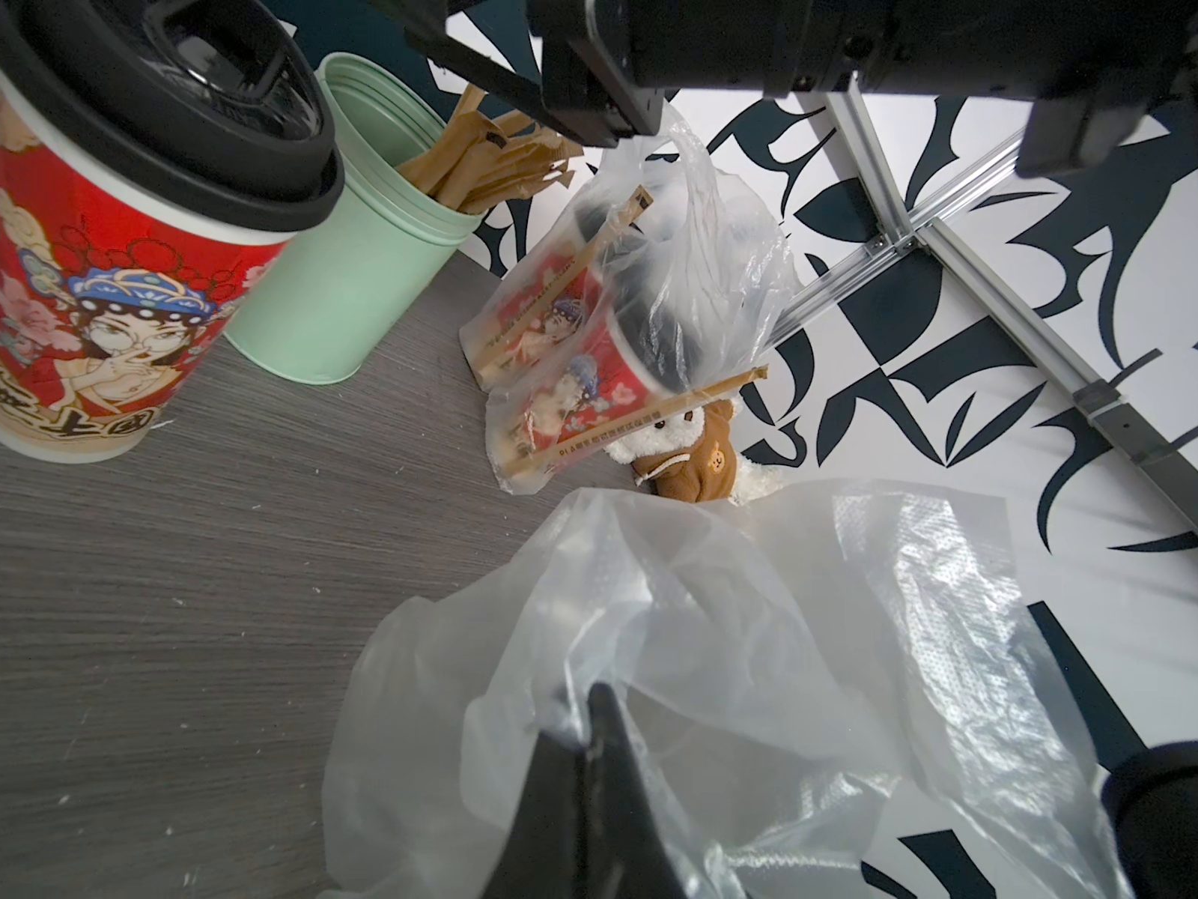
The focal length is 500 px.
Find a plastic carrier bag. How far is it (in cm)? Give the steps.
Pixel: (636, 344)
Edges: (487, 410), (763, 203)
Size in pixels = sqrt((763 - 487)^2 + (410 - 203)^2) = 345 px
Physical size: about 26.2 cm
Depth = focal length * physical size / size in pixels = 500 * 26.2 / 345 = 38.0 cm
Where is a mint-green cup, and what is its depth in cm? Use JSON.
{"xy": [351, 273], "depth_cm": 27.9}
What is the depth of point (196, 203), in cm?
13.9
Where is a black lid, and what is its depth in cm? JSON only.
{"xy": [177, 85], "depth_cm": 12.8}
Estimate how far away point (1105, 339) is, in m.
0.57
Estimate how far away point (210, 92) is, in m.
0.14
